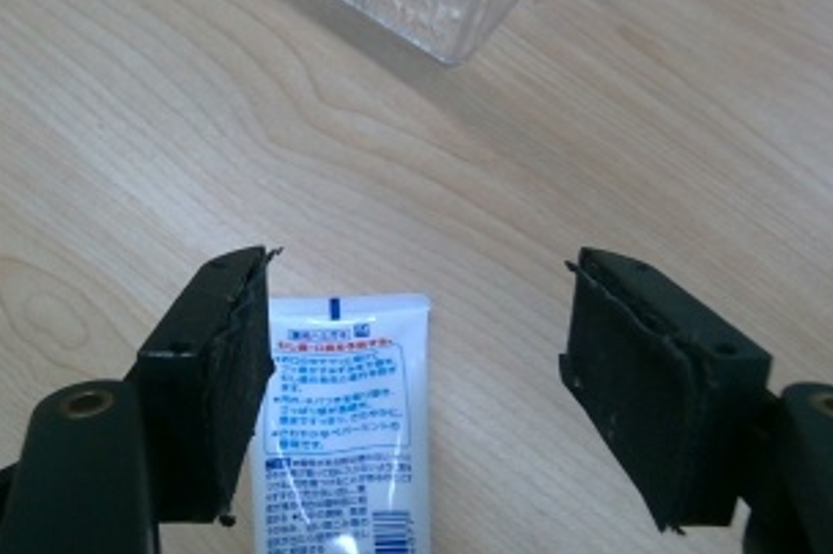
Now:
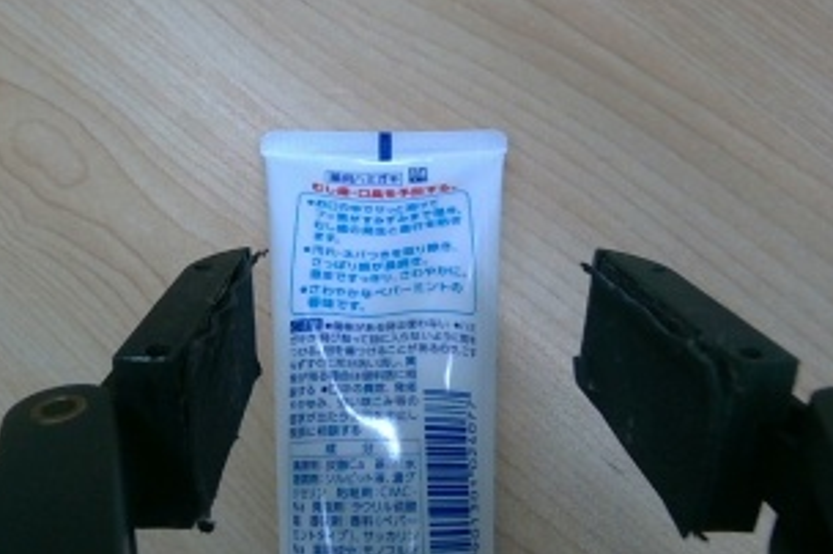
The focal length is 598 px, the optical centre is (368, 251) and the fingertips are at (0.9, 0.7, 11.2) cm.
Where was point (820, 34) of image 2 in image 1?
[659, 206]
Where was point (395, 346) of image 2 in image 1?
[349, 478]
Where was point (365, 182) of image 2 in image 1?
[320, 338]
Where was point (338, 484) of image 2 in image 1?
out of view
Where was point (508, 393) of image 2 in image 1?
[440, 506]
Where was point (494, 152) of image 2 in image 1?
[420, 310]
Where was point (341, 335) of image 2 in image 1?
[306, 471]
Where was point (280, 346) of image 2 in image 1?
[259, 478]
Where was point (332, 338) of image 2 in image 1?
[299, 473]
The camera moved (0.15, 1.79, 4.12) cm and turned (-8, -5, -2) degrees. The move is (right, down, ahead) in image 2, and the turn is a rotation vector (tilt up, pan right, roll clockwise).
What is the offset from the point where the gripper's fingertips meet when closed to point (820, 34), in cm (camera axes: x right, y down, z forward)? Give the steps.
Same point in image 1: (659, 206)
Lens distortion: small
Corrected for the turn = (659, 206) rotated by (8, 5, 2) degrees = (736, 128)
Shift in y = 128 − 34 = 94 px
Pixels from centre = 128 − 251 = -123 px
Depth = (focal length × move down − pixels from centre × move ahead) / shift = (598 × 1.79 − (-123) × 4.12) / 94 = (1070.42 − (-506.76)) / 94 = 1577.18 / 94 = 16.8 cm
Right of the camera = (x − centre x) × depth / focal length = (820 − 368) × 16.8 / 598 = 12.7 cm
Down from the camera = (y − centre y) × depth / focal length = (34 − 251) × 16.8 / 598 = -6.1 cm
From the fingertips = (right, down, depth) − fingertips = (12.7, -6.1, 16.8) − (0.9, 0.7, 11.2) = (11.8, -6.8, 5.6) cm
If I closed now, would that point be between the fingertips? no
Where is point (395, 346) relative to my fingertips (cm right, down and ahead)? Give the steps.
Same point in image 1: (349, 478)
Lens distortion: small
Corrected for the turn = (349, 478) rotated by (8, 5, 2) degrees = (395, 387)
Shift in y = 387 − 346 = 41 px
Pixels from centre = 387 − 251 = 136 px
Depth = (focal length × move down − pixels from centre × move ahead) / shift = (598 × 1.79 − 136 × 4.12) / 41 = (1070.42 − 560.32) / 41 = 510.1 / 41 = 12.4 cm
Right of the camera = (x − centre x) × depth / focal length = (395 − 368) × 12.4 / 598 = 0.6 cm
Down from the camera = (y − centre y) × depth / focal length = (346 − 251) × 12.4 / 598 = 2.0 cm
From the fingertips = (right, down, depth) − fingertips = (0.6, 2.0, 12.4) − (0.9, 0.7, 11.2) = (-0.3, 1.3, 1.2) cm
If I closed now, would that point be between the fingertips? maybe
